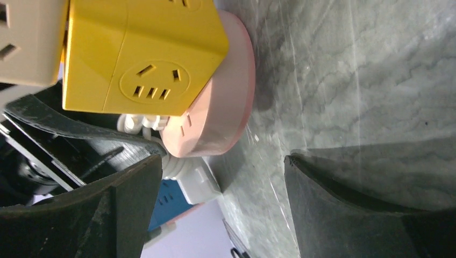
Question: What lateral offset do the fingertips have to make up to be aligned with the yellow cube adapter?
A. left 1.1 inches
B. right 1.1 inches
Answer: A. left 1.1 inches

